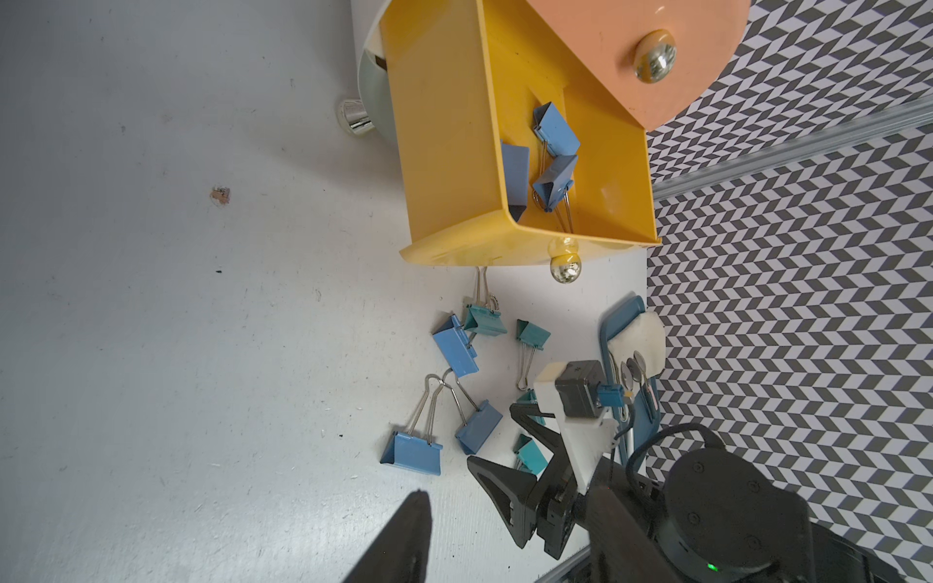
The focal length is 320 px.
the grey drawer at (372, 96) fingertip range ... 8.7 in
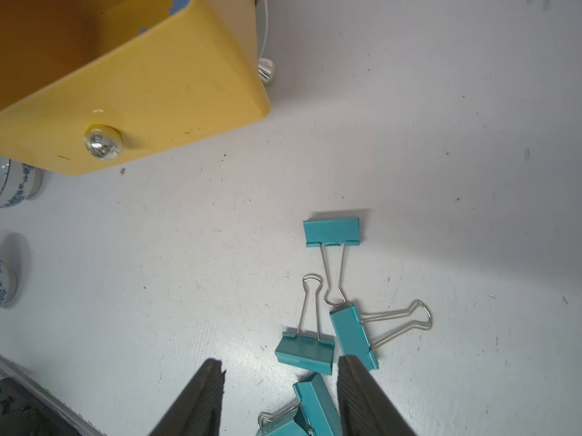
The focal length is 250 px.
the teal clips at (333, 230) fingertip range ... 6.0 in
